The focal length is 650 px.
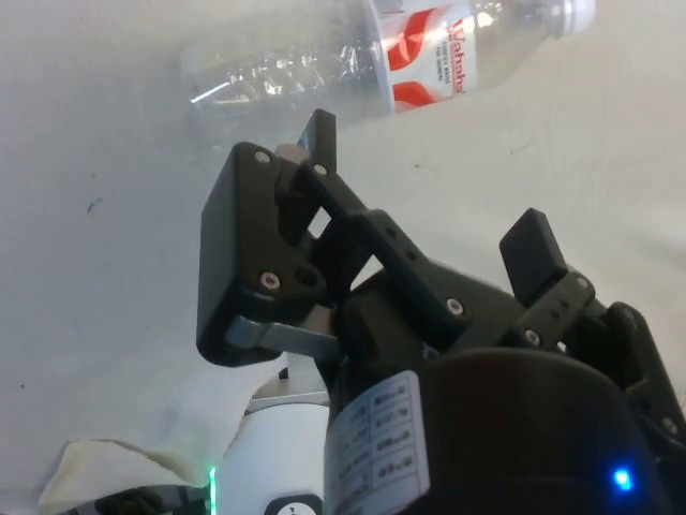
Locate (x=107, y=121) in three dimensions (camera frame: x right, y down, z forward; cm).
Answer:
(-14.7, -9.2, 40.8)

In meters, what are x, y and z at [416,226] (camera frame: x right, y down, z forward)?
(0.055, -0.033, 0.502)

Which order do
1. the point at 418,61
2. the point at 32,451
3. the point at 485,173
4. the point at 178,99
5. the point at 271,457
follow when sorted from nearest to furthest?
1. the point at 418,61
2. the point at 178,99
3. the point at 485,173
4. the point at 271,457
5. the point at 32,451

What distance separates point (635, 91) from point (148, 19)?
1.040ft

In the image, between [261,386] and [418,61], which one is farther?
[261,386]

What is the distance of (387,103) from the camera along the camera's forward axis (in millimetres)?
359

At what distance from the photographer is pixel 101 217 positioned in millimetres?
456

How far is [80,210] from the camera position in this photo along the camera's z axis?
450 mm

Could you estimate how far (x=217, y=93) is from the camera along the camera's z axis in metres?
0.354

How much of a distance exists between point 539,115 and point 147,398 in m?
0.410

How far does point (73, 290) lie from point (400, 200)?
25.6 centimetres

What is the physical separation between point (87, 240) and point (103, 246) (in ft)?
0.037

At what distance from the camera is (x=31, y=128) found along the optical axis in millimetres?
405

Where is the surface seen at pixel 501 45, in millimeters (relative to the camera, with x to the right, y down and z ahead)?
(85, -121, 355)

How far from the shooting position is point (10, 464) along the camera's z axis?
634 mm

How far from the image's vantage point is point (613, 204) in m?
0.514

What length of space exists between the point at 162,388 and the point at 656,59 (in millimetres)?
468

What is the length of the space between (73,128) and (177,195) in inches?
3.06

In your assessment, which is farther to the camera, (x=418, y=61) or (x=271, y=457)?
(x=271, y=457)

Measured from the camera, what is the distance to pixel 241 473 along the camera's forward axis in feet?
1.906

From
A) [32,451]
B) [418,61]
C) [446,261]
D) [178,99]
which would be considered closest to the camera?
[418,61]

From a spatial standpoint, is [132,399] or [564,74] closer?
[564,74]

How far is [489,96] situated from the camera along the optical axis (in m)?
0.434
